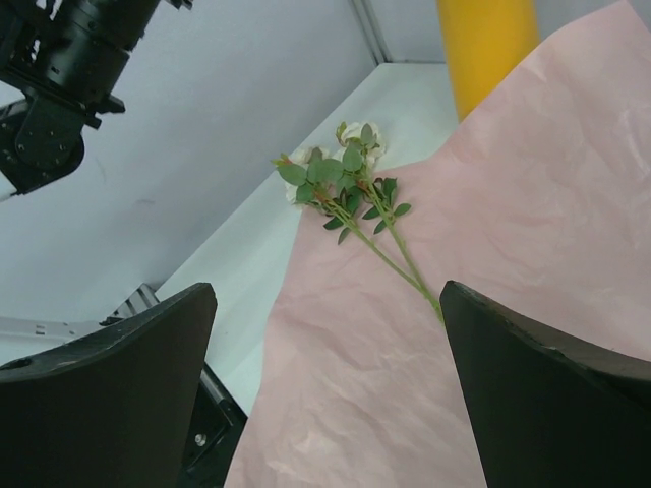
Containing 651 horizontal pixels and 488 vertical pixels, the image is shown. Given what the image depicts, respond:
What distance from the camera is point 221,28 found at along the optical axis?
2.311 feet

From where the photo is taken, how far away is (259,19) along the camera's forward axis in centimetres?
73.9

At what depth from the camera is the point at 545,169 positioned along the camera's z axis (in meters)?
0.475

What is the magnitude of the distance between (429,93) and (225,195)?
454 millimetres

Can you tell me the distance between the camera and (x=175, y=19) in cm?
65.5

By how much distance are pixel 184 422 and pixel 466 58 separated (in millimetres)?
503

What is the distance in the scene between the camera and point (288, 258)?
63.7 cm

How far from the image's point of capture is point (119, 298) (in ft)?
2.522

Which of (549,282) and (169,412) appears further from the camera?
(549,282)

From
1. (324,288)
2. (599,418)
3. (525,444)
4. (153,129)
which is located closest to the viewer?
(599,418)

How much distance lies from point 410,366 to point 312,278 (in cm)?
20.7

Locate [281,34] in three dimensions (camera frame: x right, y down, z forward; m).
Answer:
(-0.093, -0.404, 0.774)

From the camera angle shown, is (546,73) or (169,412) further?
(546,73)

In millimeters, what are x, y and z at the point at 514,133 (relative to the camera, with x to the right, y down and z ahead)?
(234, -135, 497)

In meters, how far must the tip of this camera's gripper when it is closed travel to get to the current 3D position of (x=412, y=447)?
0.305

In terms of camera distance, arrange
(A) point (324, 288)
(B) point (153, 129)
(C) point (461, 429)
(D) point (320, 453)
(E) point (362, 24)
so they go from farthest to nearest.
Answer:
(E) point (362, 24) → (B) point (153, 129) → (A) point (324, 288) → (D) point (320, 453) → (C) point (461, 429)

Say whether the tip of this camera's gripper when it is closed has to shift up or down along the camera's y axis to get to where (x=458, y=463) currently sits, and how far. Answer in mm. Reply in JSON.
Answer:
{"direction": "down", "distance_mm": 186}

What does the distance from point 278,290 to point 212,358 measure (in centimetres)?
13.8

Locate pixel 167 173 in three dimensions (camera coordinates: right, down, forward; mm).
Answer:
(-301, -125, 737)

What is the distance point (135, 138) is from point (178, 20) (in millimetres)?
209

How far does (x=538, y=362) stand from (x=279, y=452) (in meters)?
0.425

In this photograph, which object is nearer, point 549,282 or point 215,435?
point 549,282

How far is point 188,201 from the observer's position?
782 millimetres

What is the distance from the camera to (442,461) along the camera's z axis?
36.0cm

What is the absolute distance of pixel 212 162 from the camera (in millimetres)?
781

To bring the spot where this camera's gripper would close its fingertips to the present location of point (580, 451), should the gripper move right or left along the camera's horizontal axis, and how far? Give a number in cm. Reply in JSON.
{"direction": "right", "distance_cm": 4.5}

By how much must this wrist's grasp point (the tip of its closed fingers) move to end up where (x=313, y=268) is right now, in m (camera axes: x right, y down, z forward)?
(-0.022, 0.025, 0.445)
